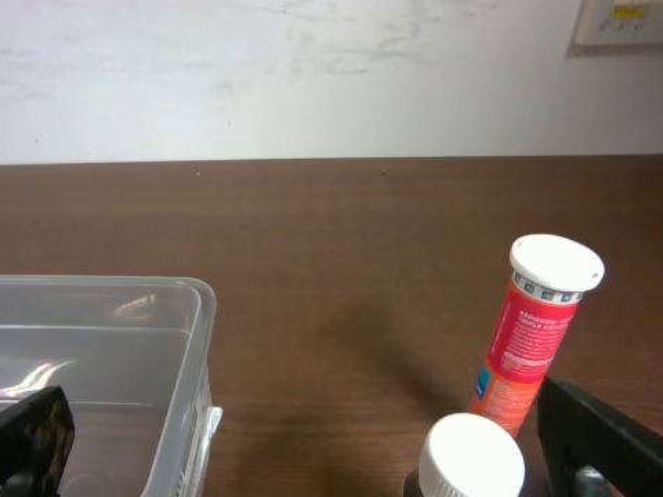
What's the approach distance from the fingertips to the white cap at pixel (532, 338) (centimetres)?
around 8.4 cm
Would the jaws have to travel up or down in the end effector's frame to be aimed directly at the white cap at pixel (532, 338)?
down
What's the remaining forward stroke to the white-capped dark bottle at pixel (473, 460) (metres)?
around 0.025 m
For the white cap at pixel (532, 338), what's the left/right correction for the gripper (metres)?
0.103 m right
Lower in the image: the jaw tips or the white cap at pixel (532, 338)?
the jaw tips
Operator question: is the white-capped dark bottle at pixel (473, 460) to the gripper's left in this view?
no
